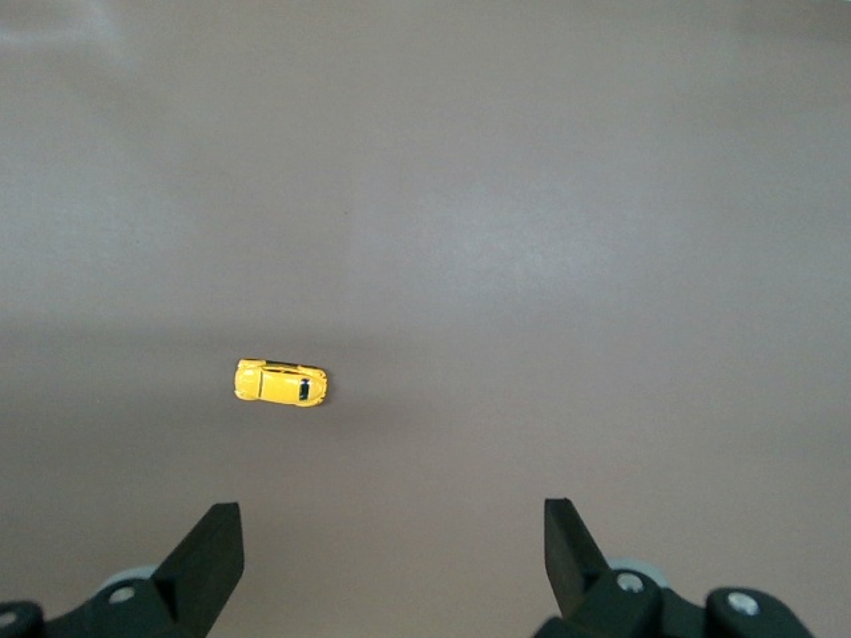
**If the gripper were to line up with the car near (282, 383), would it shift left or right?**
left

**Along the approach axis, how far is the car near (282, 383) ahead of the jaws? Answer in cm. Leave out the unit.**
40.6

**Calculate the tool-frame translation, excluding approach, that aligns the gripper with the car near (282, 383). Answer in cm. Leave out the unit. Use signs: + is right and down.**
-14.8, 5.7

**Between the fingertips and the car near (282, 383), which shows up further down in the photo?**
the fingertips

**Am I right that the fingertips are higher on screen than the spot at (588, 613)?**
yes

